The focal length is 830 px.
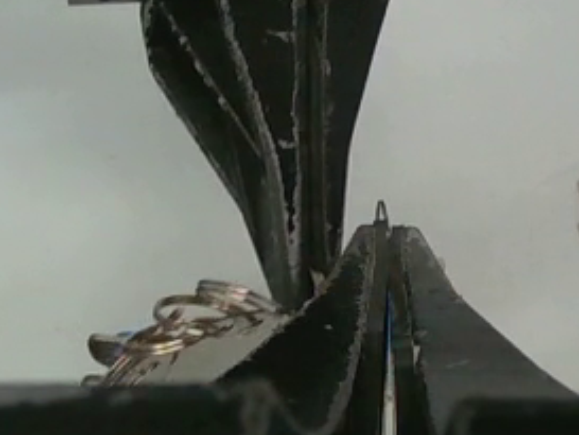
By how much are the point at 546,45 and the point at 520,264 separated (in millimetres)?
195

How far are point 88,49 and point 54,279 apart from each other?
0.506ft

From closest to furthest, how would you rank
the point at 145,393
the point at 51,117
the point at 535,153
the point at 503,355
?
the point at 145,393, the point at 503,355, the point at 51,117, the point at 535,153

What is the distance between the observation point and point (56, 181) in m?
0.487

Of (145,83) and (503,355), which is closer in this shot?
(503,355)

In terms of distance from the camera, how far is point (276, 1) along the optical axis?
0.171 metres

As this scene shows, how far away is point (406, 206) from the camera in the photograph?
1.714 feet

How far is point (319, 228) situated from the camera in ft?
0.637

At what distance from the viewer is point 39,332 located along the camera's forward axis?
446 millimetres

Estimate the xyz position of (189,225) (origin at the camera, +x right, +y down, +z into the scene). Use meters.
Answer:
(-0.056, 0.004, 0.488)

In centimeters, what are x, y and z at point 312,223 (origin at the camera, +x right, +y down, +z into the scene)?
(0.6, 0.1, 19.4)

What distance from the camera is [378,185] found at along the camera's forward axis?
0.526 m

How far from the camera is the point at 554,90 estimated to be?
1.950ft

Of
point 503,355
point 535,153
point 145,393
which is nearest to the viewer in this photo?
point 145,393

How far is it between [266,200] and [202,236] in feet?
0.981

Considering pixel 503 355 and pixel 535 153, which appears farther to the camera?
pixel 535 153

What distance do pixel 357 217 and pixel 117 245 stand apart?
14.2cm

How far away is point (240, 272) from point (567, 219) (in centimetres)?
22.4

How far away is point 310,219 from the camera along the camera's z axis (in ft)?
0.634

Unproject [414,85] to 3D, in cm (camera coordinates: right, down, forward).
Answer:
(8.7, -9.2, 57.0)

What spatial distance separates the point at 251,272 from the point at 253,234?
0.284m

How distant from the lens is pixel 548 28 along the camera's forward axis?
623 mm

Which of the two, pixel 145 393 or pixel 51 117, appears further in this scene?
pixel 51 117
